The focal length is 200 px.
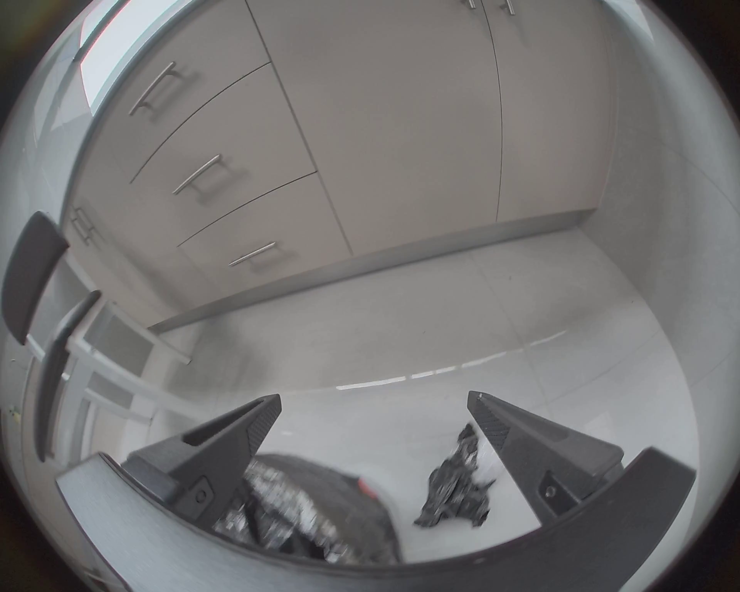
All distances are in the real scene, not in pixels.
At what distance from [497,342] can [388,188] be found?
393 mm

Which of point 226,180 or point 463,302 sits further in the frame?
point 463,302

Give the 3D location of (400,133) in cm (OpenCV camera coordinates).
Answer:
(5.4, -29.4, 30.1)

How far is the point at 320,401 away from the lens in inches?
15.63

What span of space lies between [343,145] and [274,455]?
0.634 metres

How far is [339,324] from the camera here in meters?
0.520

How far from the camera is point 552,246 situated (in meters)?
0.485

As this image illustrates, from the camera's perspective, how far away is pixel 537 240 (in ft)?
1.708

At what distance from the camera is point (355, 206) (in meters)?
0.406

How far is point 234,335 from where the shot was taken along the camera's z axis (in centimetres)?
60.9

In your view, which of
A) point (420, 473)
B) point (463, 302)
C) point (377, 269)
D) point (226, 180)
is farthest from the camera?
point (377, 269)

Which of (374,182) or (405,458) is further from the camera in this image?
(374,182)

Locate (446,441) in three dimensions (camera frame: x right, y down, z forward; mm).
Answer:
(131, 253, 289)

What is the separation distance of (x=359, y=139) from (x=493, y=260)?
0.467 metres

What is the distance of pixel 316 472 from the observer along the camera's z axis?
11.70 inches

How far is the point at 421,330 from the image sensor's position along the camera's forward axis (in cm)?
44.6

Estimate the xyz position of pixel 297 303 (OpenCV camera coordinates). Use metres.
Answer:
(-0.234, 0.026, 0.620)

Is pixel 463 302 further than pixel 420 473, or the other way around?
pixel 463 302

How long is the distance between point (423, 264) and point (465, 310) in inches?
7.78

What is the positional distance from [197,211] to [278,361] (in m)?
0.430

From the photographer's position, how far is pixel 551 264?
44.9 cm

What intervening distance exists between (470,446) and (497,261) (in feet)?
1.558

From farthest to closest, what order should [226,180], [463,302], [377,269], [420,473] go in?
[377,269]
[463,302]
[226,180]
[420,473]
